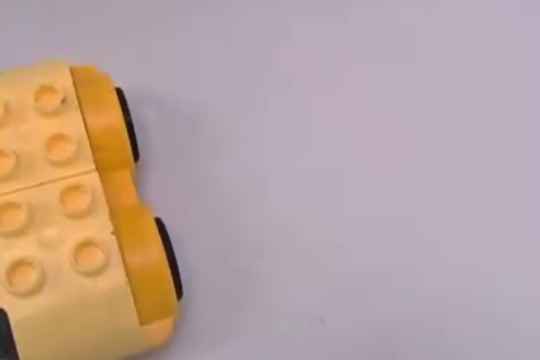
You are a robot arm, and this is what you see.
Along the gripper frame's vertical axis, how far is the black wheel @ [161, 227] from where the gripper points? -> Down: 1.2 inches
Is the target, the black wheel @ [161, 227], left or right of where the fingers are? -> Left
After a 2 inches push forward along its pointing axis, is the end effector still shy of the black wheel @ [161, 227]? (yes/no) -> Yes
